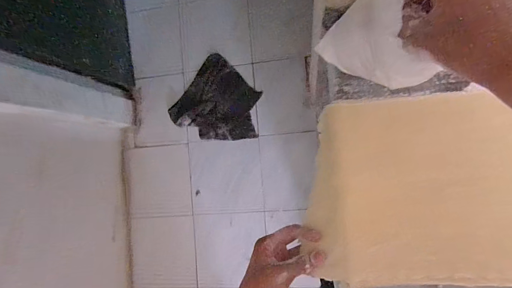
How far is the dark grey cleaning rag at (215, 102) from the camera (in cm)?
124.2
